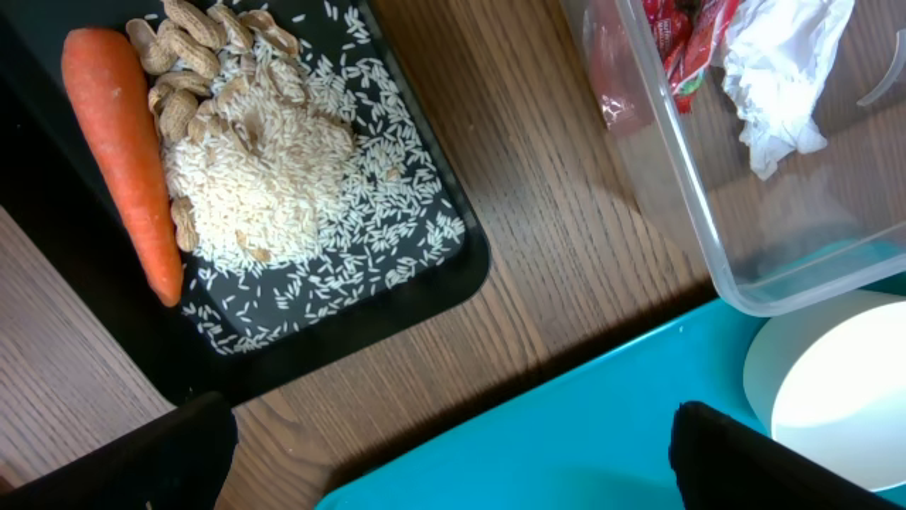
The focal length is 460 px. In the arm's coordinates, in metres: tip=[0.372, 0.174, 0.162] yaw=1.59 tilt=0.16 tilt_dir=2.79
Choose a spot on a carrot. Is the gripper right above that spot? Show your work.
Carrot: pixel (126, 156)
Spot straight below the gripper: (436, 226)
Error right in the picture: about -0.144 m
Error up in the picture: about 0.039 m
Picture right, in the arm's axes = (cos(yaw), sin(yaw)) = (cos(1.59), sin(1.59)) = (-0.019, 1.000)
Picture up, in the arm's axes = (-sin(yaw), cos(yaw)) = (-1.000, -0.019)
Move = error right * picture right + error up * picture up = -0.144 * (-0.019, 1.000) + 0.039 * (-1.000, -0.019) = (-0.036, -0.145) m
New position = tip + move = (0.372, 0.174) + (-0.036, -0.145) = (0.336, 0.029) m
Distance to move = sqrt((-0.036)^2 + (-0.145)^2) = 0.149 m
Lined up (within 0.02 m)? 0.149 >= 0.02, so no
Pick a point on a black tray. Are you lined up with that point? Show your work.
Black tray: pixel (423, 269)
Spot straight below the gripper: (436, 226)
Error right in the picture: about -0.006 m
Error up in the picture: about -0.026 m
Picture right, in the arm's axes = (cos(yaw), sin(yaw)) = (cos(1.59), sin(1.59)) = (-0.019, 1.000)
Picture up, in the arm's axes = (-sin(yaw), cos(yaw)) = (-1.000, -0.019)
Move = error right * picture right + error up * picture up = -0.006 * (-0.019, 1.000) + (-0.026) * (-1.000, -0.019) = (0.026, -0.006) m
New position = tip + move = (0.372, 0.174) + (0.026, -0.006) = (0.398, 0.168) m
Distance to move = sqrt(0.026^2 + (-0.006)^2) = 0.027 m
Lined up (within 0.02 m)? 0.027 >= 0.02, so no
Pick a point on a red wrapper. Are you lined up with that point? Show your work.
Red wrapper: pixel (677, 41)
Spot straight below the gripper: (436, 226)
Error right in the picture: about 0.108 m
Error up in the picture: about 0.092 m
Picture right, in the arm's axes = (cos(yaw), sin(yaw)) = (cos(1.59), sin(1.59)) = (-0.019, 1.000)
Picture up, in the arm's axes = (-sin(yaw), cos(yaw)) = (-1.000, -0.019)
Move = error right * picture right + error up * picture up = 0.108 * (-0.019, 1.000) + 0.092 * (-1.000, -0.019) = (-0.094, 0.106) m
New position = tip + move = (0.372, 0.174) + (-0.094, 0.106) = (0.278, 0.280) m
Distance to move = sqrt((-0.094)^2 + 0.106^2) = 0.142 m
Lined up (within 0.02 m)? 0.142 >= 0.02, so no
